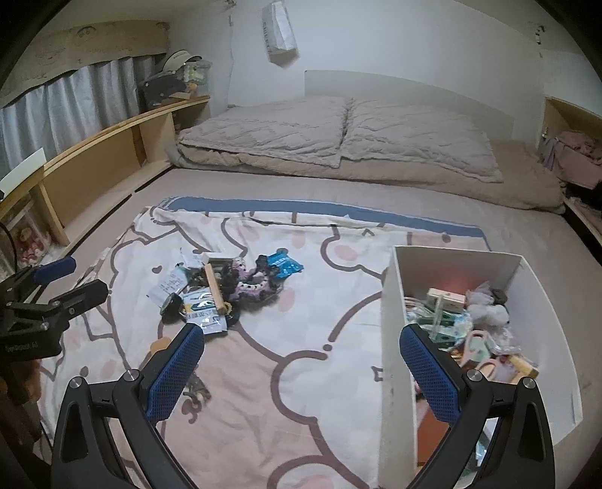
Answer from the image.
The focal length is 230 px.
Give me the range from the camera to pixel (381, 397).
25.2 centimeters
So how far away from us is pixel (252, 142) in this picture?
81.2 centimeters
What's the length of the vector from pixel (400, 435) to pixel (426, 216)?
57.9 centimeters
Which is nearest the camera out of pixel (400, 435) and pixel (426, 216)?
pixel (400, 435)
